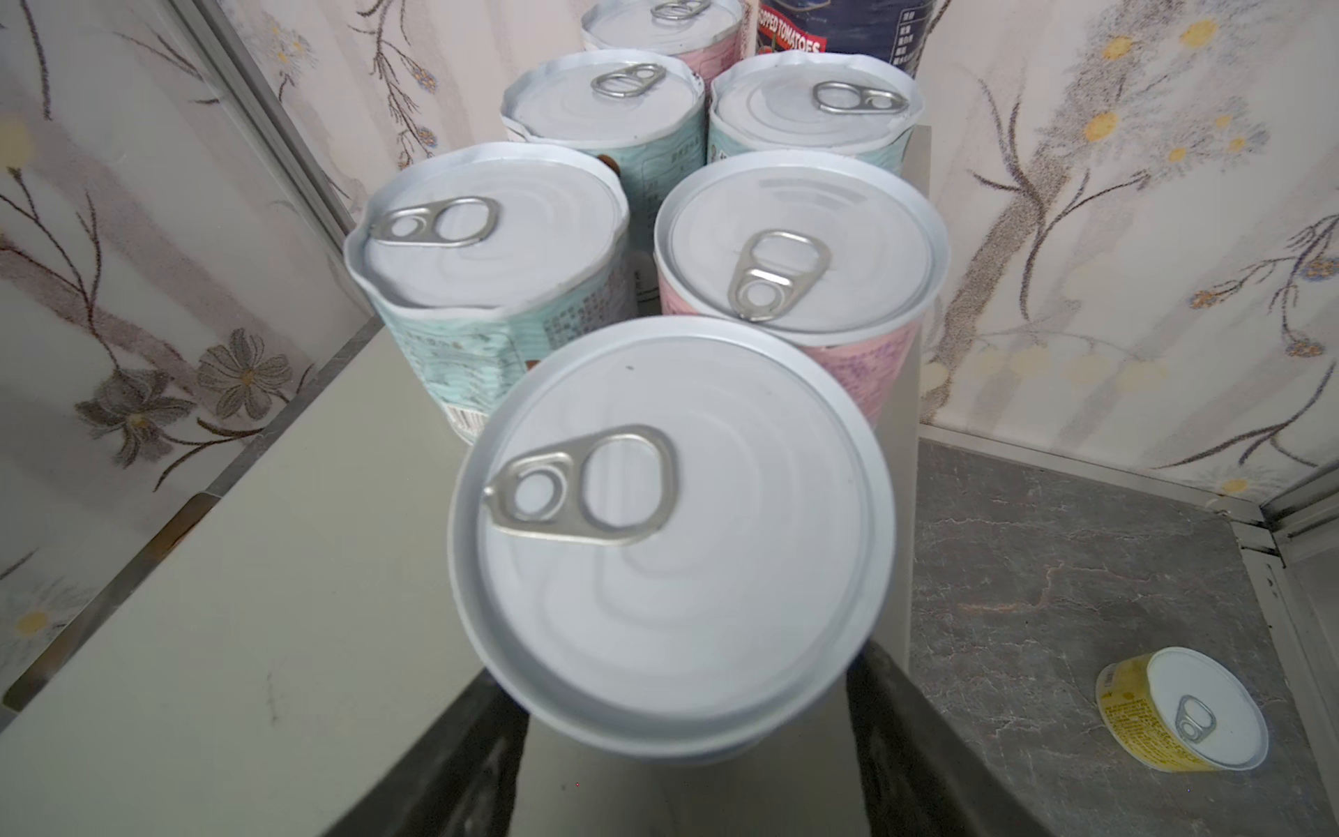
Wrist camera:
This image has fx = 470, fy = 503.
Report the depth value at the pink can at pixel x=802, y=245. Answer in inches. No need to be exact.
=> 5
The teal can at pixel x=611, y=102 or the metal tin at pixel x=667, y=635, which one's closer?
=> metal tin
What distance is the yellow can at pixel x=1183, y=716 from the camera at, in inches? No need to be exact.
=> 14
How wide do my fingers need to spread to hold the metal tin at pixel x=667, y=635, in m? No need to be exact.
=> 0.07
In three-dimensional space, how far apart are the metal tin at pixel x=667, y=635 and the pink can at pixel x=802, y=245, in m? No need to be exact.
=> 0.10
